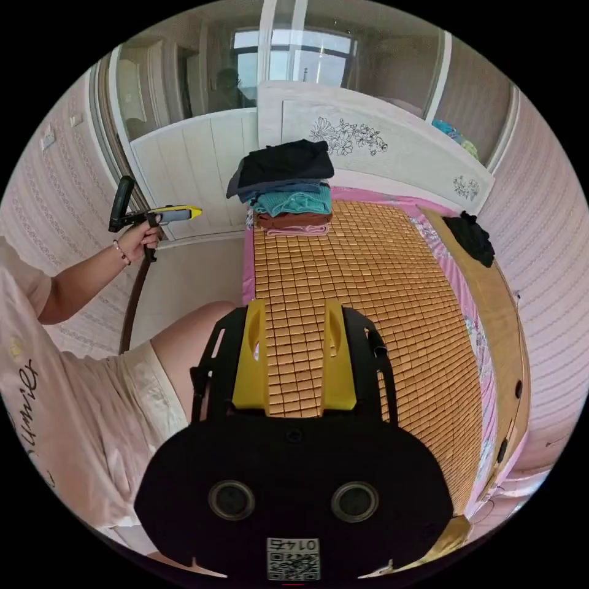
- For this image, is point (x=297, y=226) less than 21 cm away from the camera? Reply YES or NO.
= NO
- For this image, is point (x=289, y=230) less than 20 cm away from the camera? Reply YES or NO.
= NO
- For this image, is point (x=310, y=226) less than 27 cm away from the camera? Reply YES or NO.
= NO
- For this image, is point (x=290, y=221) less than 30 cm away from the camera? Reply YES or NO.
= NO
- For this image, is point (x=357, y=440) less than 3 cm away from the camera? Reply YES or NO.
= NO
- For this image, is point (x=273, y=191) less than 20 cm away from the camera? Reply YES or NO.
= NO
